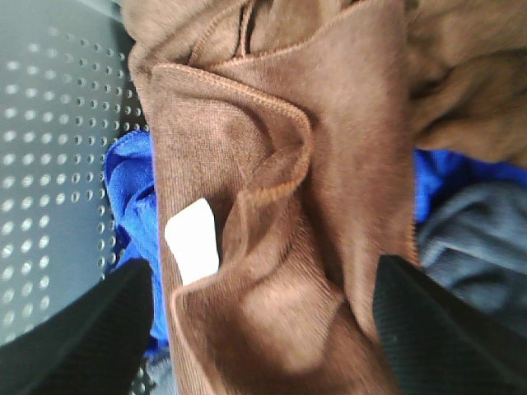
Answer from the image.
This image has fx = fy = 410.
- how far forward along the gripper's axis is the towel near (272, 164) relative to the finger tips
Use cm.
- approx. 7.7 cm
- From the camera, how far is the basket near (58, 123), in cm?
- approx. 20.5 cm
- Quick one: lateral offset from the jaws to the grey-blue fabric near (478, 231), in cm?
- 10.2 cm to the right
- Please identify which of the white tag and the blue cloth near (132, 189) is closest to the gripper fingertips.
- the white tag
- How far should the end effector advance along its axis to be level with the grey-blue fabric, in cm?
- approx. 6.8 cm
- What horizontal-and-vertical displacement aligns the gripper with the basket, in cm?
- 10.1 cm to the left, 2.6 cm up
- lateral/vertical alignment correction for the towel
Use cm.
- 0.6 cm to the right, 1.2 cm up
